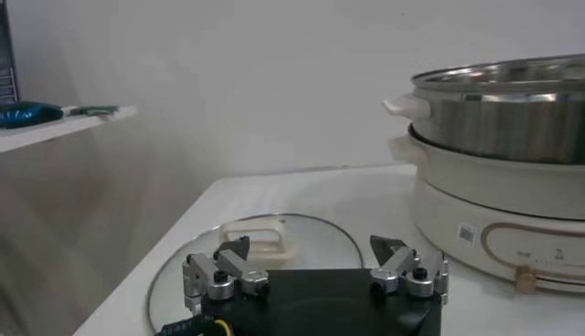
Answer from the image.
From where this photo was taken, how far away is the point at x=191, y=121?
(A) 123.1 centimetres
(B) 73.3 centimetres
(B) 73.3 centimetres
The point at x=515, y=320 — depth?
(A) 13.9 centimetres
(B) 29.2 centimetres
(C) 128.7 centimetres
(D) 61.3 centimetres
(B) 29.2 centimetres
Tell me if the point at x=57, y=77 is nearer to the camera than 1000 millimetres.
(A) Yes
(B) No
(A) Yes
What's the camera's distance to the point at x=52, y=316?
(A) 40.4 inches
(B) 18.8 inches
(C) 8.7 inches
(A) 40.4 inches
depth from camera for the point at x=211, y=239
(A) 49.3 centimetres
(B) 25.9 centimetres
(A) 49.3 centimetres
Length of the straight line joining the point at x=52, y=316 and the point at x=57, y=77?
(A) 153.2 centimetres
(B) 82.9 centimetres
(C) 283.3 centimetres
(B) 82.9 centimetres
